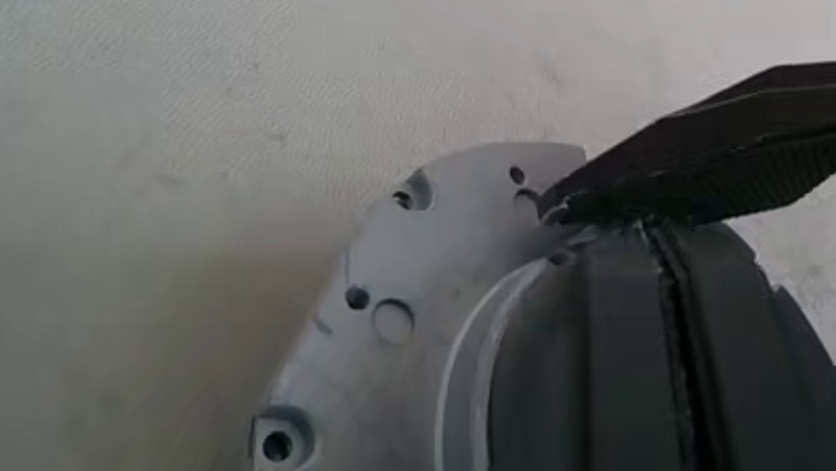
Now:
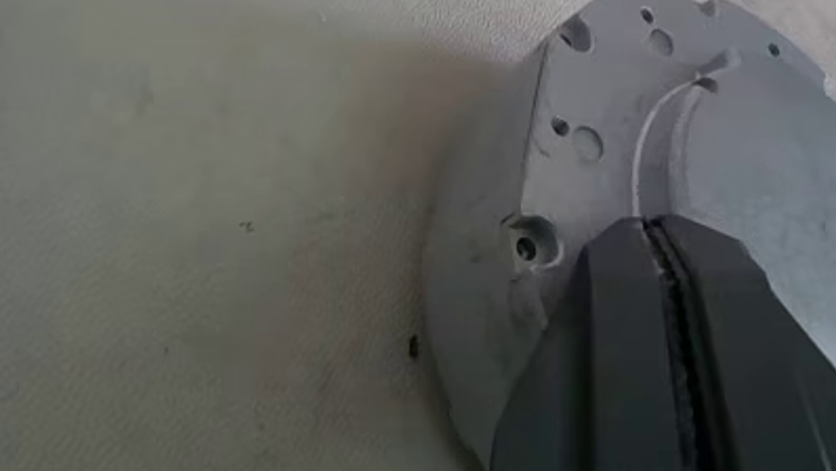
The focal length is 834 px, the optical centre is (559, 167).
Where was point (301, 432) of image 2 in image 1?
out of view
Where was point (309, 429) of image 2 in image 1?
out of view
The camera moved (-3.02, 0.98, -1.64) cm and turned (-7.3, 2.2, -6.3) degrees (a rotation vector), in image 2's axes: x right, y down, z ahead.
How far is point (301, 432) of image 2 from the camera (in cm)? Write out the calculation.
Same point in image 1: out of view, so can't triangulate
Estimated depth ≈ 10.6 cm
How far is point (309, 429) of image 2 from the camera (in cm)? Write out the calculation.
Same point in image 1: out of view, so can't triangulate
Estimated depth ≈ 10.7 cm
